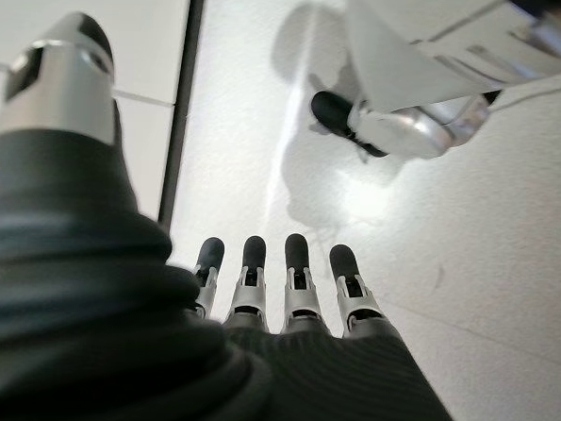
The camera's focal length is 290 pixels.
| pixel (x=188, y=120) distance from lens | 25.8 inches |
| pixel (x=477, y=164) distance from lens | 21.9 inches |
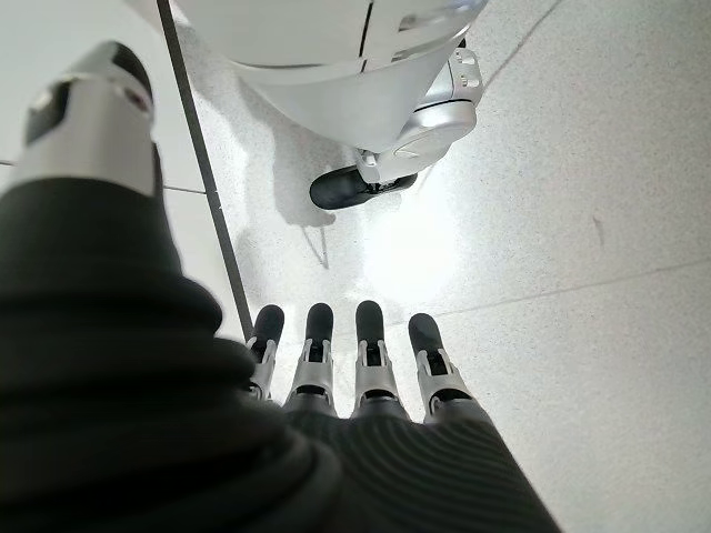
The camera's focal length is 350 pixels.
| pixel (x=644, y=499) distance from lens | 24.9 inches |
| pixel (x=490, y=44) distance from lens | 22.2 inches |
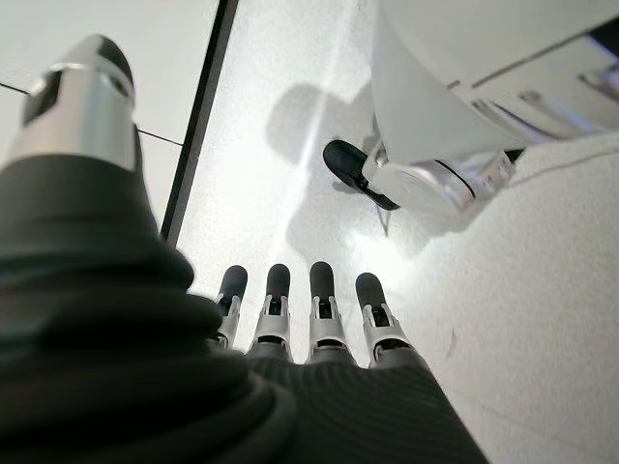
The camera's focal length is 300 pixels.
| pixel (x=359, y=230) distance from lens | 23.6 inches |
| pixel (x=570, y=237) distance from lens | 19.8 inches |
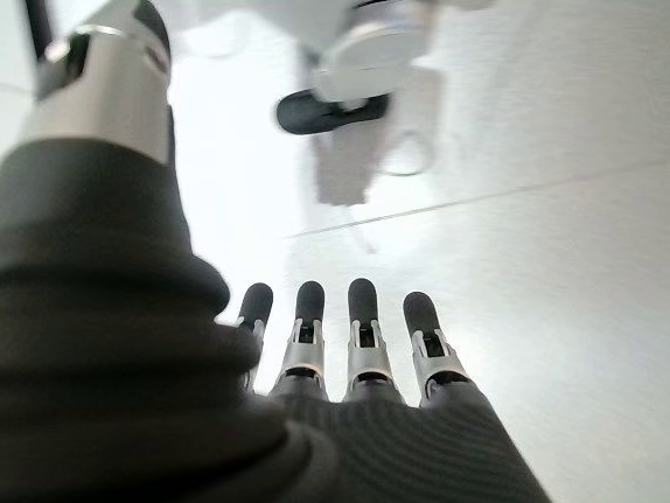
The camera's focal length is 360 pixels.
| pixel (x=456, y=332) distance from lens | 25.2 inches |
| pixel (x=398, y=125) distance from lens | 22.6 inches |
